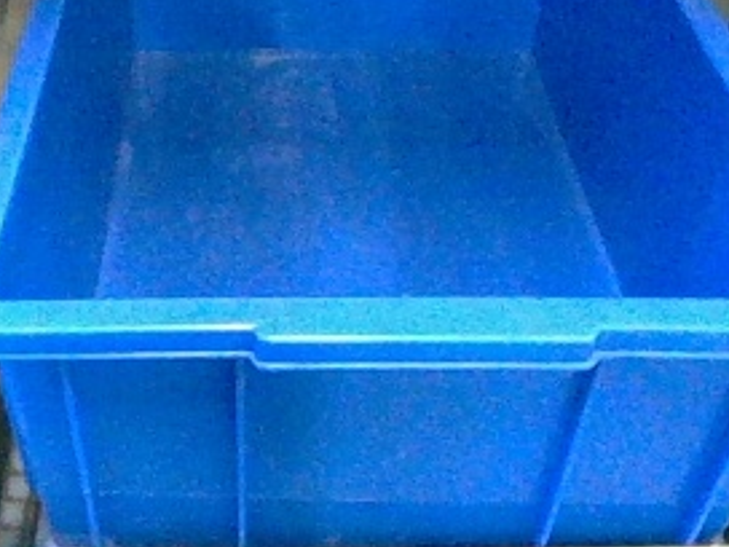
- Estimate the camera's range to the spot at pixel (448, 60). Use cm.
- It's roughly 83.1 cm from the lens.
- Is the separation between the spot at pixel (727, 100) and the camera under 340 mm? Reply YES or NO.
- NO
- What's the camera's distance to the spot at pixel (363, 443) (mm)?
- Maybe 430 mm.
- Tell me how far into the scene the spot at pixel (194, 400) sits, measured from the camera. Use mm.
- 409 mm or so.
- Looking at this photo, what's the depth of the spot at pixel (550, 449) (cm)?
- 43.9 cm, roughly.
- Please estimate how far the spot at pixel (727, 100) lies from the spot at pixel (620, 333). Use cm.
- About 18.0 cm, straight-line.
